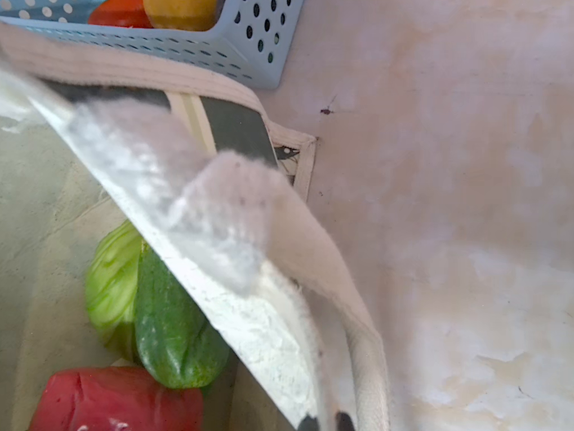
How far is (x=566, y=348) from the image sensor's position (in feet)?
0.612

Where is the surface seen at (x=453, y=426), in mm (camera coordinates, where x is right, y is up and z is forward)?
(96, -112, 206)

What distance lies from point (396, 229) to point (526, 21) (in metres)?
0.147

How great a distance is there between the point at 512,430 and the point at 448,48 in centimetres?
22.1

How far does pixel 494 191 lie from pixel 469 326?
0.253ft

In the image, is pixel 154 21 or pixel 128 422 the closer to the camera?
pixel 128 422

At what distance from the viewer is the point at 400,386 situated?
0.224 metres

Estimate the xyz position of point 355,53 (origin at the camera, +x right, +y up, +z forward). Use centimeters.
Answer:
(5.2, 11.3, 27.9)

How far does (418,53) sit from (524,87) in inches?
2.86

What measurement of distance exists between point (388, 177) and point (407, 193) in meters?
0.017

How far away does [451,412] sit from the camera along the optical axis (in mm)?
208

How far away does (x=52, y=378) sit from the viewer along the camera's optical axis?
17.9 cm

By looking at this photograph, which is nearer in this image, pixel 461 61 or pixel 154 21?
pixel 461 61

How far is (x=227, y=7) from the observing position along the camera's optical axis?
0.762 ft

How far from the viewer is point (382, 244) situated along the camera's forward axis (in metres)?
0.245

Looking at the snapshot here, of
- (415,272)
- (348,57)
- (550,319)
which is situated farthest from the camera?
(348,57)

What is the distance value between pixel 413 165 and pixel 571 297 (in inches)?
4.51

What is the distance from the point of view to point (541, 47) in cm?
21.8

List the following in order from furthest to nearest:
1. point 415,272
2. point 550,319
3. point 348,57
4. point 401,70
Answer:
point 348,57
point 401,70
point 415,272
point 550,319

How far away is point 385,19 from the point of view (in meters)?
0.272

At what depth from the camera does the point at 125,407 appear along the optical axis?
175mm

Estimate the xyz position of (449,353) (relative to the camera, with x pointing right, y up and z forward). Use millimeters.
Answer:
(96, -76, 214)
